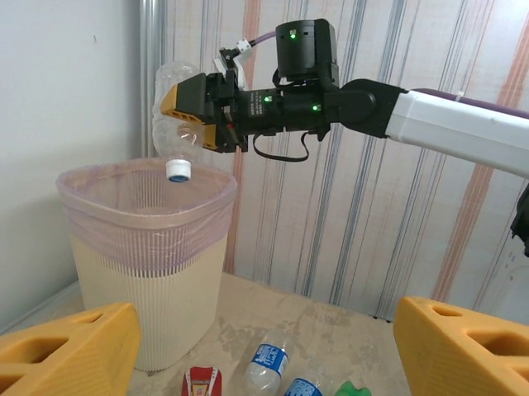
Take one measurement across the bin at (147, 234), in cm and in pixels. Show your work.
Physical span ≈ 37.8 cm
Opposite edges: (140, 159), (185, 352)
Span in pixels = √((185 − 140)² + (352 − 159)²) = 198 px
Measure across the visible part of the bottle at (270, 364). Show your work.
Physical span ≈ 5.3 cm
Opposite edges: (253, 358), (284, 370)
Span in pixels = √((284 − 253)² + (370 − 358)²) = 33 px
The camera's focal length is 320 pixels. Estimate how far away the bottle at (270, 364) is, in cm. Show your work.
Distance = focal length × physical span / span in pixels = 320 × 5.3 / 33 = 51.4 cm
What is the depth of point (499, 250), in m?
0.668
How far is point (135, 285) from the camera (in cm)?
46.4
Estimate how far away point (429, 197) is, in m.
0.684
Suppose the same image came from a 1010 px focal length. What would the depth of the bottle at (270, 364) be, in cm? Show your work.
Distance = focal length × physical span / span in pixels = 1010 × 5.3 / 33 = 162.2 cm
